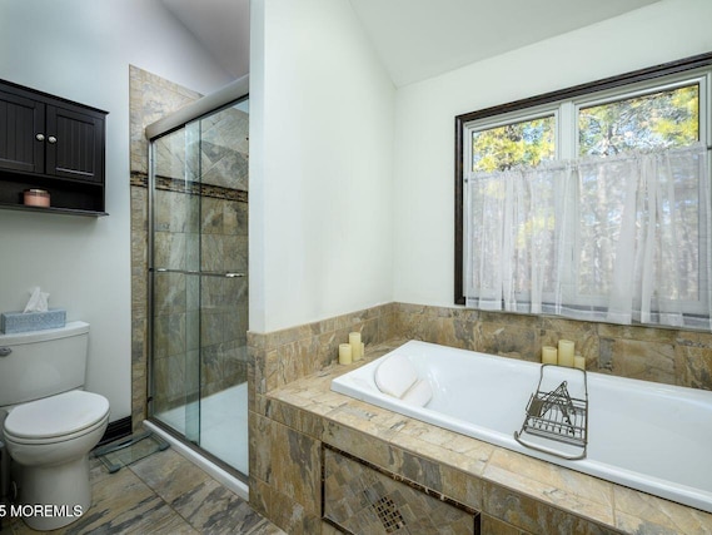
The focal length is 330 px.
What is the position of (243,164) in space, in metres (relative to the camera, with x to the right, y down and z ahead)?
(-0.65, -0.60, 1.96)

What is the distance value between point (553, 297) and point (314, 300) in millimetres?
1367

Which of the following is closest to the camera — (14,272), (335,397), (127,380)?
(335,397)

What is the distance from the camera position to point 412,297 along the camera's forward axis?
2481mm

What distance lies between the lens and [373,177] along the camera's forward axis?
2.32 metres

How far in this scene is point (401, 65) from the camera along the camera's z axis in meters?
2.33

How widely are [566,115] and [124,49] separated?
2862 millimetres

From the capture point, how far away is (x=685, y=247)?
157cm

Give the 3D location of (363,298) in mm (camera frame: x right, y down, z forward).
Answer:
(53, 210, 2251)

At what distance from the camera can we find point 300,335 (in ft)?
5.78

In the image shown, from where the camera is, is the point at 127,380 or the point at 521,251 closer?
the point at 521,251

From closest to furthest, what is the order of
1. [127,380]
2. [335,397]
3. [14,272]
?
[335,397], [14,272], [127,380]

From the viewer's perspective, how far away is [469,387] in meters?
1.94

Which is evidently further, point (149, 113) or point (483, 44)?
point (149, 113)

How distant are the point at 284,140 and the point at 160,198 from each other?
131cm

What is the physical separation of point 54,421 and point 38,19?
7.22 ft

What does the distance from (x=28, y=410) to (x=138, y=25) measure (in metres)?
2.50

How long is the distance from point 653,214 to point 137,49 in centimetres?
333

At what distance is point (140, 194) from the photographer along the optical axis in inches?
93.7

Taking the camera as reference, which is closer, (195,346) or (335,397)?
(335,397)

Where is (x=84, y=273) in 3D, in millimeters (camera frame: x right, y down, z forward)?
(-1708, 39, 2134)

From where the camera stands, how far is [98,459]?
2.05 meters

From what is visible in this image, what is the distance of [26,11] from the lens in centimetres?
190
